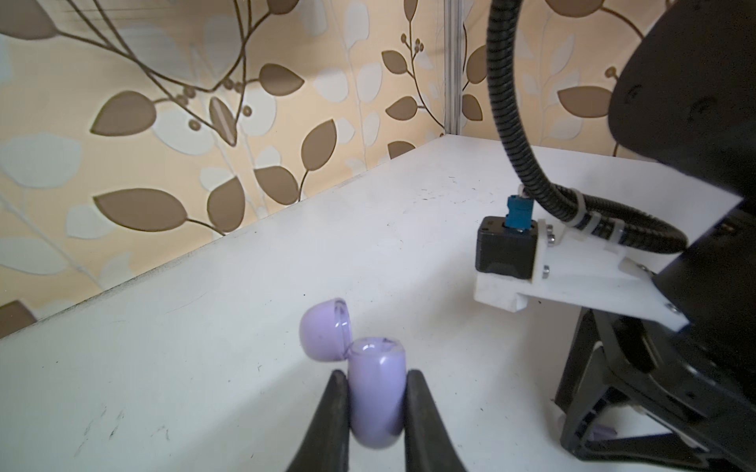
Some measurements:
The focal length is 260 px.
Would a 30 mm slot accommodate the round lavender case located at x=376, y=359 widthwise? Yes.
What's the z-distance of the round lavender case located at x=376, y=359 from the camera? The round lavender case located at x=376, y=359 sits about 0.083 m away.
